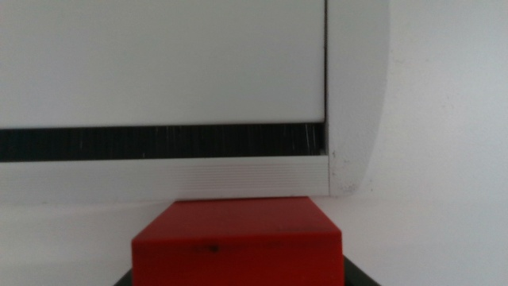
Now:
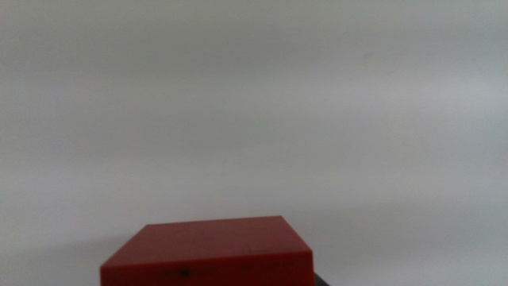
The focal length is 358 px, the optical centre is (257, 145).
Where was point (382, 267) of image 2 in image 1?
out of view
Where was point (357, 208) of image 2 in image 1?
out of view
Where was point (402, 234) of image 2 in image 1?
out of view
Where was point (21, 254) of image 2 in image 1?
out of view
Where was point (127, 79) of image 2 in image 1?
out of view
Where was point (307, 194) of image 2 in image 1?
out of view
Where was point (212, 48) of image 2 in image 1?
out of view
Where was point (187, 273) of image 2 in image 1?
on the gripper
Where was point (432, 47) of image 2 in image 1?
out of view
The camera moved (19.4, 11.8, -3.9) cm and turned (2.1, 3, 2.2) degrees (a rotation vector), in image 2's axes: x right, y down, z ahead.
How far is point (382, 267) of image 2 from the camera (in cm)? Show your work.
In image 1: out of view, so can't triangulate
Depth by eye ≈ 18.6 cm
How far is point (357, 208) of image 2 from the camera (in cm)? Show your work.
In image 1: out of view, so can't triangulate
Depth by eye ≈ 18.5 cm
